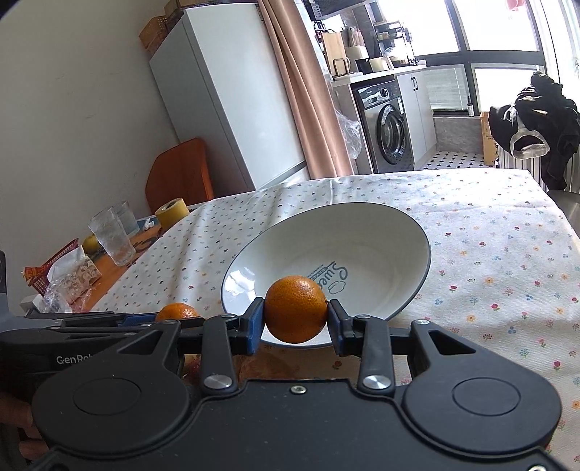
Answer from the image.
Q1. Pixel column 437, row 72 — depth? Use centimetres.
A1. The estimated depth of pixel column 437, row 72 from the camera is 202 centimetres.

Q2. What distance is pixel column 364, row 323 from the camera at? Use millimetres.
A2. In camera coordinates, pixel column 364, row 323 has a depth of 95 millimetres.

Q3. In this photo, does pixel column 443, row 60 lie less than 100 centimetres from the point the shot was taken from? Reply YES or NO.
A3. NO.

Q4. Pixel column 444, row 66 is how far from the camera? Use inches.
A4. Relative to the camera, pixel column 444, row 66 sits at a depth of 76 inches.

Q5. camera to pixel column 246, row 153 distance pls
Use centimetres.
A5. The distance from the camera to pixel column 246, row 153 is 105 centimetres.

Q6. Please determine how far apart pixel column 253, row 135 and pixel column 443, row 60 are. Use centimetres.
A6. The straight-line distance between pixel column 253, row 135 and pixel column 443, row 60 is 218 centimetres.

